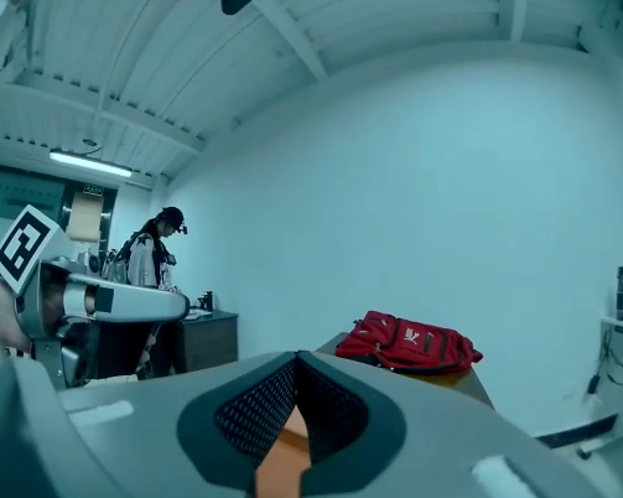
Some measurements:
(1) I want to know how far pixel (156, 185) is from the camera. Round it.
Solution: About 2.7 m
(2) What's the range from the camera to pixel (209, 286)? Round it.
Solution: About 1.7 m
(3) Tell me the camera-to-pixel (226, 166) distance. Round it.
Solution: About 1.8 m
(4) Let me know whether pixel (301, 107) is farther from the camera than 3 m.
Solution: No
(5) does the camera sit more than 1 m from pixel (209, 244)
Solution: Yes
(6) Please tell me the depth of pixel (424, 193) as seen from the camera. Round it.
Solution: About 0.9 m
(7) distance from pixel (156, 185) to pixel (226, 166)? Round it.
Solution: About 2.1 m
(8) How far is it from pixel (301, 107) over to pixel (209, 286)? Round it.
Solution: About 1.9 m
